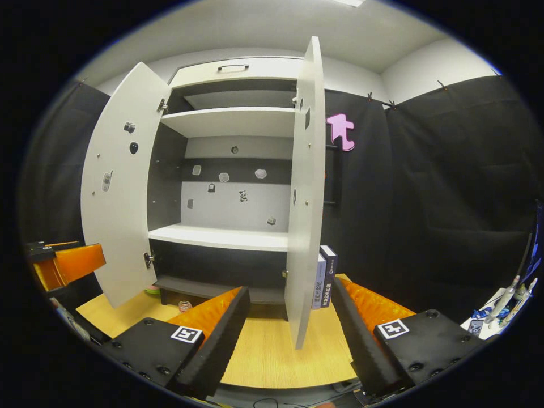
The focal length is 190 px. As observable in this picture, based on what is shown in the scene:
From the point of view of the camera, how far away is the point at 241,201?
80.3cm

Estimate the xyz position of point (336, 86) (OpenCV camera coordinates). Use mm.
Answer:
(462, -1014, 1047)

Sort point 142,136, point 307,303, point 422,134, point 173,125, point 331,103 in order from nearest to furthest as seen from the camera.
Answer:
point 307,303 → point 142,136 → point 173,125 → point 422,134 → point 331,103

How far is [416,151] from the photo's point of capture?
0.799 m

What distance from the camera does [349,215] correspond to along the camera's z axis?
974 mm

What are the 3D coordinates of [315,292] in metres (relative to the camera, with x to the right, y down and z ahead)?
(0.164, 0.386, 0.612)

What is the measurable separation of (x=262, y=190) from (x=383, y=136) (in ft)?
2.948

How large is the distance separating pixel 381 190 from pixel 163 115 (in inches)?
46.66

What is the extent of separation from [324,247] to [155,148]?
816 mm

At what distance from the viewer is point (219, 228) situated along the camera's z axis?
747mm

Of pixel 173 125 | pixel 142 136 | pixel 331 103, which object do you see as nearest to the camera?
pixel 142 136

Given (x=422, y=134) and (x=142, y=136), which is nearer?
(x=142, y=136)

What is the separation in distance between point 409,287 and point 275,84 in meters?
1.352

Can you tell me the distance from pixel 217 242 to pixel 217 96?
66.3 centimetres

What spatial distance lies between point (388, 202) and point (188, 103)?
49.09 inches

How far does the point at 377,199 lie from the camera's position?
3.152 ft

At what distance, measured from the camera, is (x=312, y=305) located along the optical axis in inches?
24.21

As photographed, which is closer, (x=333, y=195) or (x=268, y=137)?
(x=268, y=137)

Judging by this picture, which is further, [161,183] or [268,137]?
[268,137]

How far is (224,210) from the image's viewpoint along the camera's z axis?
80.4cm

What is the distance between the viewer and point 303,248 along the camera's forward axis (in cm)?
28.8

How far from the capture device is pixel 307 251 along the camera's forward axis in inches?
9.99

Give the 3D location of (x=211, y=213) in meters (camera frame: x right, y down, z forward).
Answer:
(-0.281, 0.050, 0.805)
